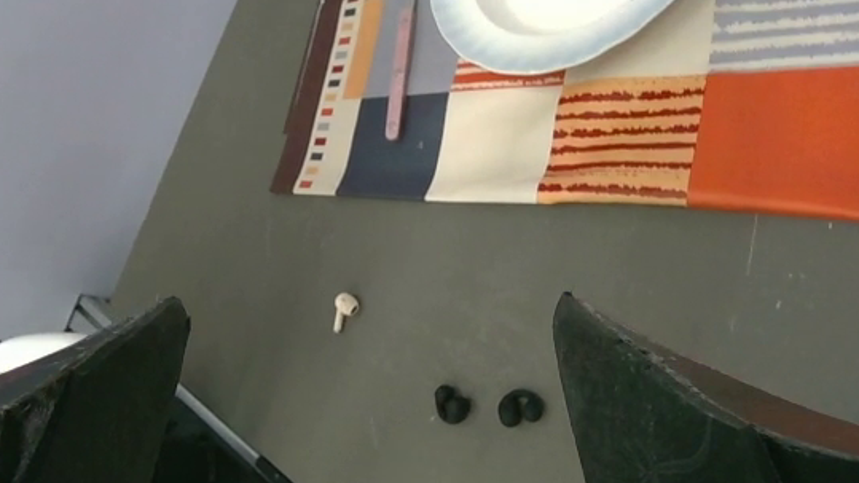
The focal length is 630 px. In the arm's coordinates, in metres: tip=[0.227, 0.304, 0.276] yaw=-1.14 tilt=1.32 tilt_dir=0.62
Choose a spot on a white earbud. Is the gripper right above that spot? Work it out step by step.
White earbud: pixel (348, 306)
Where the gripper would land: (651, 406)
Error right in the image ≈ -0.210 m
Error up in the image ≈ 0.088 m
Image right, in the arm's axes = (cos(yaw), sin(yaw)) = (cos(-1.14), sin(-1.14)) = (0.418, -0.909)
Image up, in the arm's axes = (-sin(yaw), cos(yaw)) = (0.909, 0.418)
Move = error right * image right + error up * image up = -0.210 * (0.418, -0.909) + 0.088 * (0.909, 0.418) = (-0.008, 0.228) m
New position = tip + move = (0.227, 0.304) + (-0.008, 0.228) = (0.219, 0.532) m
Distance to move = sqrt((-0.008)^2 + 0.228^2) = 0.228 m
Lined up (within 0.02 m)? 0.228 >= 0.02, so no
